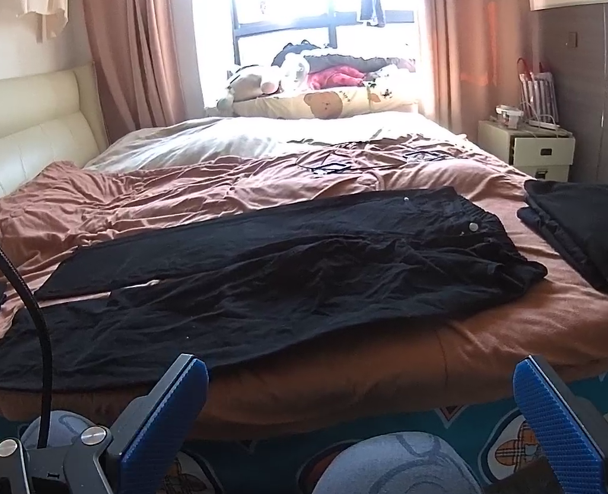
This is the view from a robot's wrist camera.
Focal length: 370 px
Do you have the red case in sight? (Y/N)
N

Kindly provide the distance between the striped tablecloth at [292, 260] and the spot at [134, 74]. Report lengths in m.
not visible

